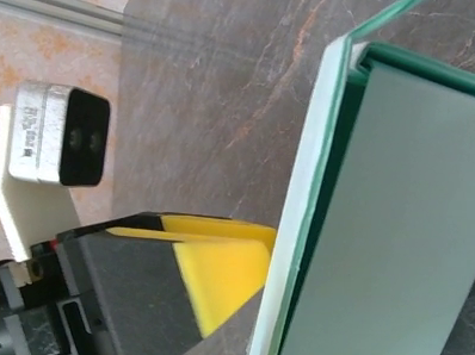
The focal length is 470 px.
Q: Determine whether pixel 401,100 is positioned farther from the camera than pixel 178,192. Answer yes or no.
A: no
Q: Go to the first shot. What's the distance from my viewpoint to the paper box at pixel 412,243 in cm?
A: roughly 10.7 cm
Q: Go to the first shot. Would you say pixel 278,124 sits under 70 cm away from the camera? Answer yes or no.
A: yes
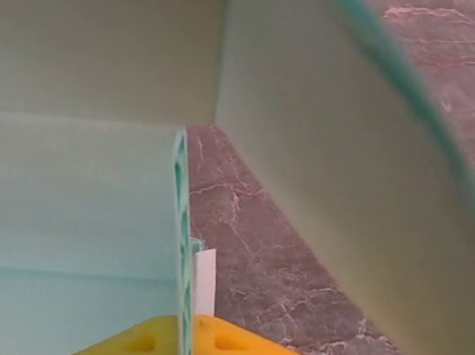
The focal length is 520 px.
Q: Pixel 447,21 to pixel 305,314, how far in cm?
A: roughly 15.8 cm
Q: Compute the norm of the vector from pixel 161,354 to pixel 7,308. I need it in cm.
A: roughly 12.2 cm
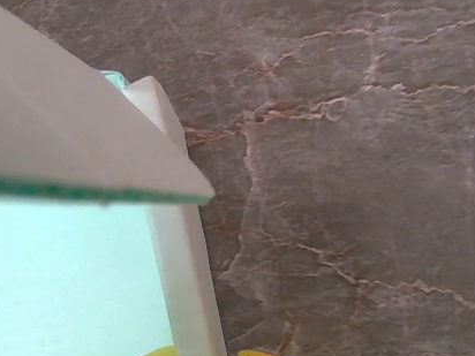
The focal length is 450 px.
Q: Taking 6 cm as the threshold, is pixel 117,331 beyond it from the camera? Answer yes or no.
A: yes
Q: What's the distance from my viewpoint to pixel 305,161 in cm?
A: roughly 11.8 cm
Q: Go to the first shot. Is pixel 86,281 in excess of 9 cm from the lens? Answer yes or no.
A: yes
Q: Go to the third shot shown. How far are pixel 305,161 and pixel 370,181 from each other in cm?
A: roughly 1.7 cm
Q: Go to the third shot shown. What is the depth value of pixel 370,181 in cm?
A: roughly 11.5 cm
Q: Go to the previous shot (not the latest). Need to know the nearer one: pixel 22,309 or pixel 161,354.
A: pixel 161,354
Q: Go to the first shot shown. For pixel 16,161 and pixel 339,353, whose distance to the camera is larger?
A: pixel 16,161
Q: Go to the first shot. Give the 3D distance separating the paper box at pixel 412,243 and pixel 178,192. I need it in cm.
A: roughly 34.5 cm
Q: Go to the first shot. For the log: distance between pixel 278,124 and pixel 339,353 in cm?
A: roughly 20.2 cm
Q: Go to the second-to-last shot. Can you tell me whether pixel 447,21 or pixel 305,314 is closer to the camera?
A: pixel 305,314
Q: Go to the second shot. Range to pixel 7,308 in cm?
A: roughly 17.6 cm
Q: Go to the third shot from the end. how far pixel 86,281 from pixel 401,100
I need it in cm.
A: roughly 12.7 cm
